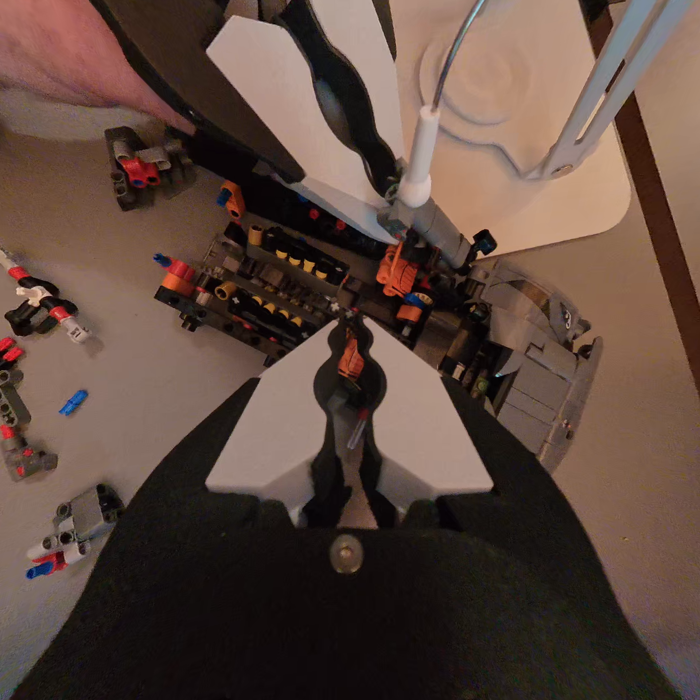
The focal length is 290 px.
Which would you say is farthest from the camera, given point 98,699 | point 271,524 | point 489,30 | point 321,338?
point 489,30

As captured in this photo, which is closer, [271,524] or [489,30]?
[271,524]

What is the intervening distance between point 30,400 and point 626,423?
0.372m

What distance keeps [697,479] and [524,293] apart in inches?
7.35

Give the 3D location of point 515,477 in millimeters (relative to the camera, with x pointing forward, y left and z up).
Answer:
(66, -37, -29)

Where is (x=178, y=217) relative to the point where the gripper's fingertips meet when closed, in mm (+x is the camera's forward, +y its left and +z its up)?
(34, 109, 70)

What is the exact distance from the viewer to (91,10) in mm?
89

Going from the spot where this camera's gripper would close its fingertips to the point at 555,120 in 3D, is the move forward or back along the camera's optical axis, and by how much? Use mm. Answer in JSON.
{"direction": "forward", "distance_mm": 45}

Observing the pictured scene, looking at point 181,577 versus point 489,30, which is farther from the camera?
point 489,30

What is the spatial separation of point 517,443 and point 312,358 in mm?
66

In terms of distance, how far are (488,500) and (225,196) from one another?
0.188 m

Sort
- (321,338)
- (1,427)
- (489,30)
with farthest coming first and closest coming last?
1. (489,30)
2. (1,427)
3. (321,338)

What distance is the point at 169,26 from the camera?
0.247 feet

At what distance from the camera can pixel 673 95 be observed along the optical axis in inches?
8.22

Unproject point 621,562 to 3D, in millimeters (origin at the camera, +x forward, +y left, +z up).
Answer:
(187, -172, -135)

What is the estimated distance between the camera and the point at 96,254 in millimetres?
182

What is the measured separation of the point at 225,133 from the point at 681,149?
1.001 feet

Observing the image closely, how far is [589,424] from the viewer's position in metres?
0.191

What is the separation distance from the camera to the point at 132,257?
0.602ft

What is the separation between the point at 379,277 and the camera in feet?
0.509

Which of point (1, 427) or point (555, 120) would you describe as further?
point (555, 120)

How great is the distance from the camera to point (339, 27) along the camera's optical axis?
0.324 ft

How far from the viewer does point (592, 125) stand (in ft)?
0.470

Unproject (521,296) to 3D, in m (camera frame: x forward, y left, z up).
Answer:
(0.146, -0.085, 0.027)

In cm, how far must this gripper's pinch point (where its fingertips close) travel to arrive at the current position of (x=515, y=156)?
16.0

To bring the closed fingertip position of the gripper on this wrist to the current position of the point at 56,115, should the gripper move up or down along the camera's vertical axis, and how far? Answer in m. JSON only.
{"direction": "up", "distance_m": 0.134}

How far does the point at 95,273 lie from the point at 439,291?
20.6 centimetres
